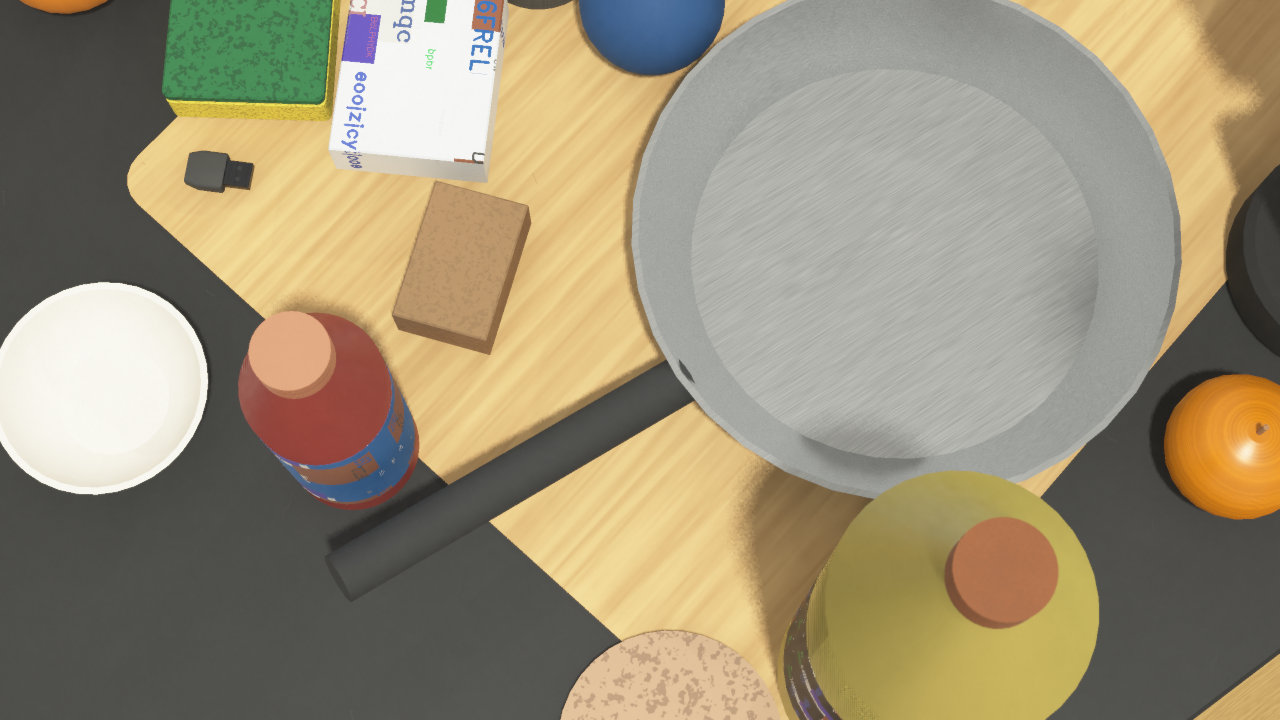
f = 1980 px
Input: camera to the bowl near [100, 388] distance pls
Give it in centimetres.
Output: 89.1
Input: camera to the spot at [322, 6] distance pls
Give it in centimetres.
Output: 91.0
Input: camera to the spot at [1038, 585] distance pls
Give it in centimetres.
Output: 55.9
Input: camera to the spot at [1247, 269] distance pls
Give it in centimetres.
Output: 87.4
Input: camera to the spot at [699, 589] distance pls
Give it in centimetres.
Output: 87.1
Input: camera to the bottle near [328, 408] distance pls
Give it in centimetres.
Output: 74.7
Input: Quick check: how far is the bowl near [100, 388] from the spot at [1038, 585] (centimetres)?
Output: 48.8
